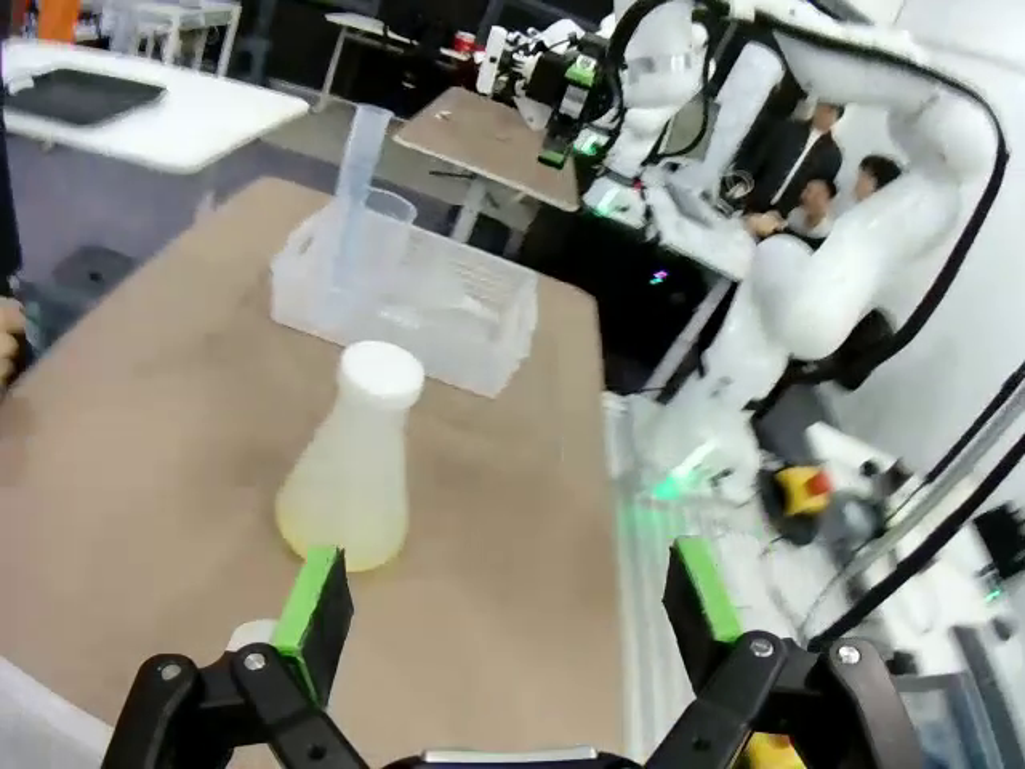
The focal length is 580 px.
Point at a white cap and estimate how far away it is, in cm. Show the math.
Pixel: (378, 372)
Edge pixels: (343, 356), (421, 391)
Span in pixels = √((421 − 343)² + (391 − 356)²) = 85 px
True span ≈ 5.3 cm
Distance from the camera = focal length × true span / span in pixels = 580 × 5.3 / 85 = 36.2 cm
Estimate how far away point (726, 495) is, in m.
0.84
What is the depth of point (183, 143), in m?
0.85
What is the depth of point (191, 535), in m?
0.38
